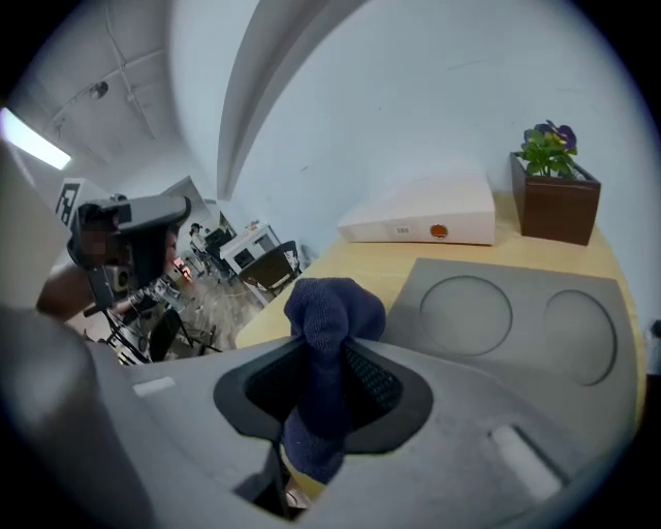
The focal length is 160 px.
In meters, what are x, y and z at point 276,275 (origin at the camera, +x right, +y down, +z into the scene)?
(-0.383, 0.103, 1.137)

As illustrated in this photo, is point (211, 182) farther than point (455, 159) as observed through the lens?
Yes

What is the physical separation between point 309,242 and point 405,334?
111.2 centimetres

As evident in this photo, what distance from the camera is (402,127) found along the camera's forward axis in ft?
1.056

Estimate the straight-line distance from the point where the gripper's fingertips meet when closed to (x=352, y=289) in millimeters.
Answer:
42

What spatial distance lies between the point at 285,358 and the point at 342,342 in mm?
38

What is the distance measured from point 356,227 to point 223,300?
3.166 m

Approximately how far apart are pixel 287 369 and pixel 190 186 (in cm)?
465.5

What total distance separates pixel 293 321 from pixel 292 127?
0.793m

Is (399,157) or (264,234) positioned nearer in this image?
(399,157)

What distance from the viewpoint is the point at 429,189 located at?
11.49 inches

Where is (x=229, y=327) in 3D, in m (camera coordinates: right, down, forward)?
(-1.311, 0.880, 1.816)

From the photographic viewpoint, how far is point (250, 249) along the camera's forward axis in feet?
9.396

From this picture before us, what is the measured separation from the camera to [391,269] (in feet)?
0.850

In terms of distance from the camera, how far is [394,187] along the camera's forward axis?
0.423 m

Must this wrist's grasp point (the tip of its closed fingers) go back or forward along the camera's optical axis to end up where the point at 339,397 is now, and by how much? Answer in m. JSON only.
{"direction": "back", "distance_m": 0.017}

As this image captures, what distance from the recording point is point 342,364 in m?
0.095

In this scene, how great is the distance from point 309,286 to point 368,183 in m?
0.540

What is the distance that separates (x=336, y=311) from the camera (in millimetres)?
100

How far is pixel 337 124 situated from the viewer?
0.436 meters

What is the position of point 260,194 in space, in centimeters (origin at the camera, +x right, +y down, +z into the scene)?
(-58.5, -58.9, 125.5)

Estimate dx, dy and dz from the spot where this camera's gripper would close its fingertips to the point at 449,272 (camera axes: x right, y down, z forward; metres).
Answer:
(0.135, -0.042, 0.032)

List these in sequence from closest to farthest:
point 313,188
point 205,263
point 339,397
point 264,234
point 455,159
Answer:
point 339,397 < point 455,159 < point 313,188 < point 264,234 < point 205,263

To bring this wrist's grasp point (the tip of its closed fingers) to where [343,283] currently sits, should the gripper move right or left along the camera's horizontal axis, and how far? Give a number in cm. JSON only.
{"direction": "right", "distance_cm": 1.9}

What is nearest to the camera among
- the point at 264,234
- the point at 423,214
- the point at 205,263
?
the point at 423,214

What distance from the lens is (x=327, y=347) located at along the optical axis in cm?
9.4

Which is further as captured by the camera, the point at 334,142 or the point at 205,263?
the point at 205,263
